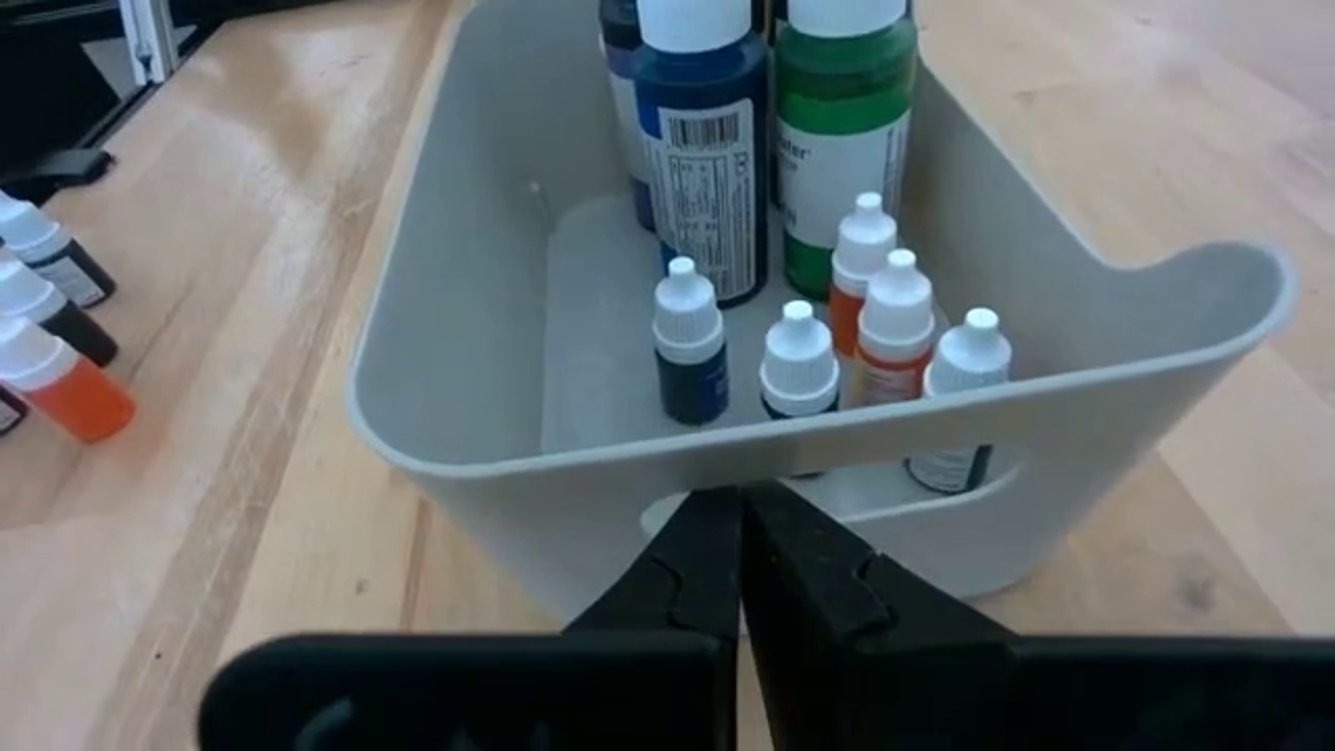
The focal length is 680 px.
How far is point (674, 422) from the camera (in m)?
0.192
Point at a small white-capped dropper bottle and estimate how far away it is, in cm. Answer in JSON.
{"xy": [971, 364], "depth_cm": 13.5}
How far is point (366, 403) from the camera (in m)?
0.107
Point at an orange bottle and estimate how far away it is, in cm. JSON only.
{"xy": [57, 378], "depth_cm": 20.3}
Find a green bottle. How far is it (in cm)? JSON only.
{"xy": [850, 38], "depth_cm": 16.7}
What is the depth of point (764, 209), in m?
0.209
